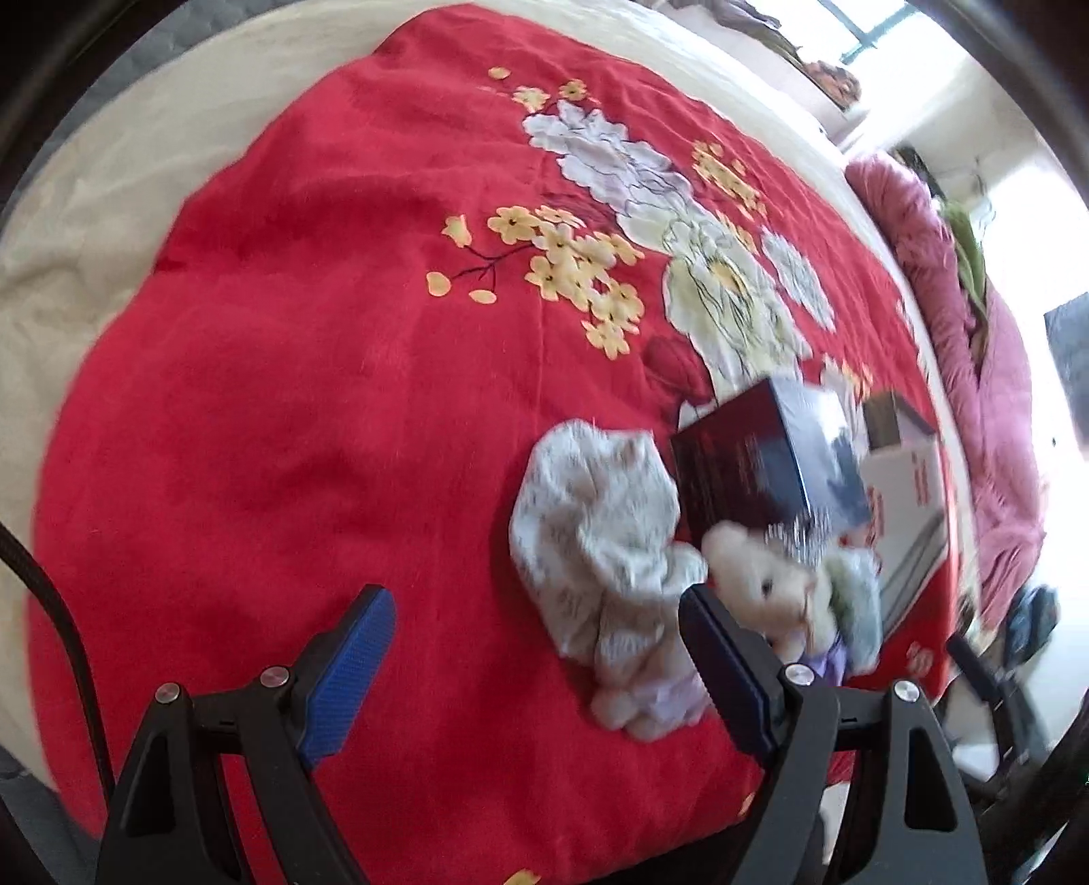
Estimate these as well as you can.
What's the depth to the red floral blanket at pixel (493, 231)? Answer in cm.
The camera is 18 cm from the red floral blanket at pixel (493, 231).
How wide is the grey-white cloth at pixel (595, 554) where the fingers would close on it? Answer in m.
Close to 0.06 m.
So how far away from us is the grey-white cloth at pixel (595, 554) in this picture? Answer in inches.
Maybe 5 in.
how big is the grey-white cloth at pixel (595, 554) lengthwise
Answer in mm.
Around 87 mm long.
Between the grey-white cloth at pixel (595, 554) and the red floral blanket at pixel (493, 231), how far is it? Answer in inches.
Just about 6 in.
